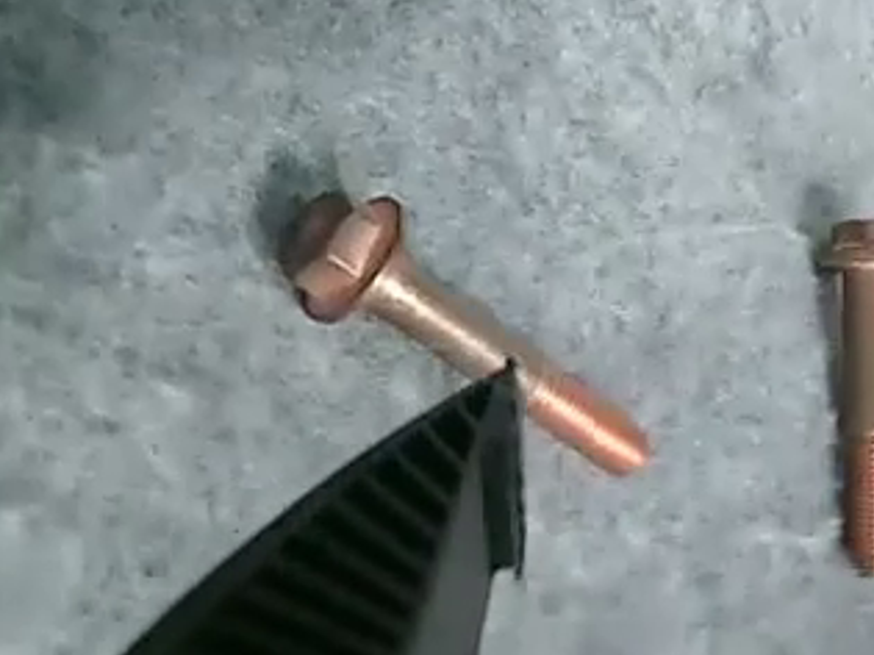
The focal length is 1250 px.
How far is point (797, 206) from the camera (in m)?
0.274
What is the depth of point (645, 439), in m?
0.216
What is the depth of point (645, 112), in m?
0.245
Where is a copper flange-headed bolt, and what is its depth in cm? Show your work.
Pixel: (861, 251)
Endpoints: (864, 220), (864, 573)
Size in the image = 573 − 220 = 353 px
Physical size ≈ 7.3 cm
Depth = focal length × physical size ÷ size in the image = 1250 × 7.3 ÷ 353 = 25.8 cm
